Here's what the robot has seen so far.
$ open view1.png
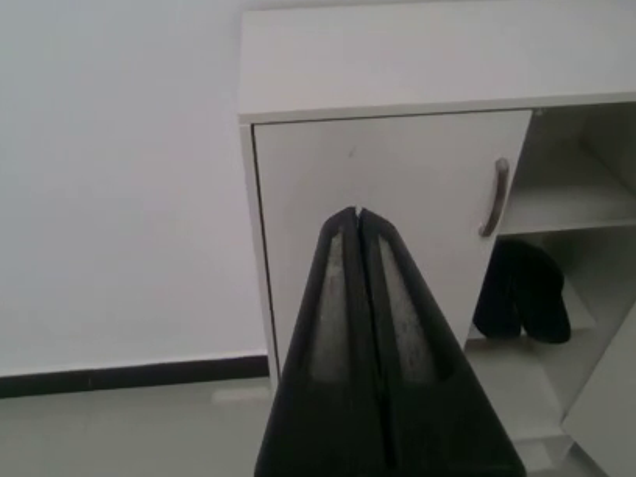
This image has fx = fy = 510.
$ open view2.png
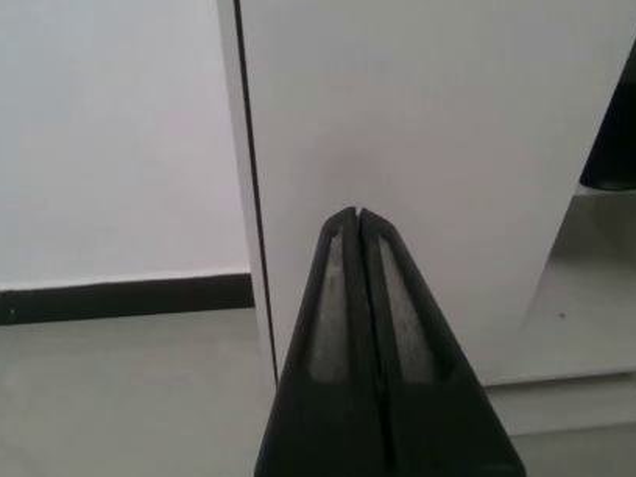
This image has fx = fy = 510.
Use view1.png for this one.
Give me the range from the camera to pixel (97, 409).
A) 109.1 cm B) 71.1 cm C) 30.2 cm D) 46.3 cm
A)
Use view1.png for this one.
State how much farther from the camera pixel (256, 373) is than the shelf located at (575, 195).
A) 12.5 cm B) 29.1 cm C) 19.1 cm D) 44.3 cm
D)
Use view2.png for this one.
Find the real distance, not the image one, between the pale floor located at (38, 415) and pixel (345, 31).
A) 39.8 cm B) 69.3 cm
B)
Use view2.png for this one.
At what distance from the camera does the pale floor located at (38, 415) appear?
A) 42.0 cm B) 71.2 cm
B)
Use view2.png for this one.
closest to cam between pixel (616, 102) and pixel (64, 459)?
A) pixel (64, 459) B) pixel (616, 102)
B)
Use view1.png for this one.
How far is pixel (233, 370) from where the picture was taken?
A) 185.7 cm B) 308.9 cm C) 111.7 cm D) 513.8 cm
C)
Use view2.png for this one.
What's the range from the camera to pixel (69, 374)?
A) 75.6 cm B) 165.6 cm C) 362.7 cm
A)
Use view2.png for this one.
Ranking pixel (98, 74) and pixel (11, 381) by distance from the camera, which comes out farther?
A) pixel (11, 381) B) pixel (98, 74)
A)
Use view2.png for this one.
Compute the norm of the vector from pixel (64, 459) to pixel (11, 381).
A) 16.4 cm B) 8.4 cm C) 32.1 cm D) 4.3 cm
A)
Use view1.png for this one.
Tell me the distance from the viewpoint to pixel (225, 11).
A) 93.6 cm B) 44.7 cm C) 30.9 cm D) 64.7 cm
D)
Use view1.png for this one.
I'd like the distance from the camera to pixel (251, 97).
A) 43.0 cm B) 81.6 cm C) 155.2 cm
A)
